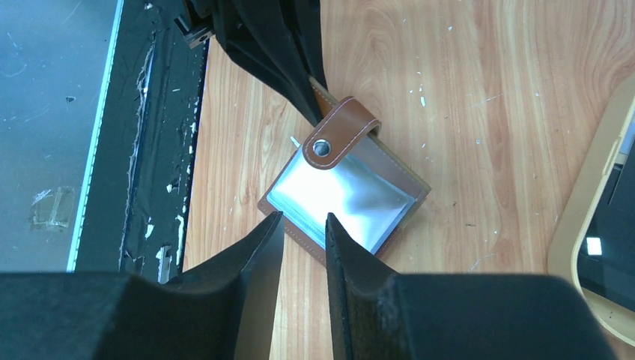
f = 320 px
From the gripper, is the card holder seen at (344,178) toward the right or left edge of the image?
Right.
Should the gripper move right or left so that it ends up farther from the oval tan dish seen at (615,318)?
Left.
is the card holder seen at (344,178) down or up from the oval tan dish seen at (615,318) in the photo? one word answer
Up.
